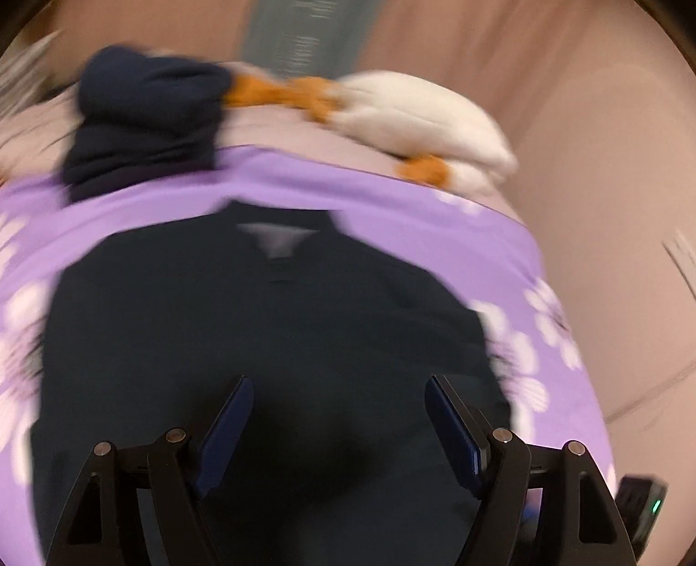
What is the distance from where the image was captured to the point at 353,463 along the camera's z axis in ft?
0.67

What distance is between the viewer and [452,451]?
0.08 m

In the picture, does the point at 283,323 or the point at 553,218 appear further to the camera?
the point at 553,218

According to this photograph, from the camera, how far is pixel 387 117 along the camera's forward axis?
529 millimetres

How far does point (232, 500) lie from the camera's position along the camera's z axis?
15.2cm

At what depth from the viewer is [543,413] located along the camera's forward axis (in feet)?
1.12

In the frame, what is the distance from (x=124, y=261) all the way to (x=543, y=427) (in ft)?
2.05

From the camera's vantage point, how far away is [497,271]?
21.46 inches

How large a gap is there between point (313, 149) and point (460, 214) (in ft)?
1.10

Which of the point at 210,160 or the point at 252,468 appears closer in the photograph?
the point at 252,468

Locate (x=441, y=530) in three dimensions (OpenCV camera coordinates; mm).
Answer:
(91, 229, 178)

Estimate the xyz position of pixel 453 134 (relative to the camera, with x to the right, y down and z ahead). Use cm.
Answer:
(22.6, -32.3, 51.8)

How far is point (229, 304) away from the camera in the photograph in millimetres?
270

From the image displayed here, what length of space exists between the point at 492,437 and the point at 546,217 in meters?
1.21

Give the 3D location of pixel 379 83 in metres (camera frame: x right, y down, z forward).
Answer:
(0.073, -0.449, 0.517)

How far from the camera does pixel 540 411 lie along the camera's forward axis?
1.125ft

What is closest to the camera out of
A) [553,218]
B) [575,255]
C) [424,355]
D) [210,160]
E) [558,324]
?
[424,355]

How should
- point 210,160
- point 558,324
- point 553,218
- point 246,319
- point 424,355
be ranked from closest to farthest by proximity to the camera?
point 246,319, point 424,355, point 210,160, point 558,324, point 553,218

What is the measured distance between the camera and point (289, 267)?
0.34 metres

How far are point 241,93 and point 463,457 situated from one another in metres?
0.77

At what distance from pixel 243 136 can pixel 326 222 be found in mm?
225

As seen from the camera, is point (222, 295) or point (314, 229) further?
point (314, 229)

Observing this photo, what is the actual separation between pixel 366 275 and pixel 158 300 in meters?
0.26
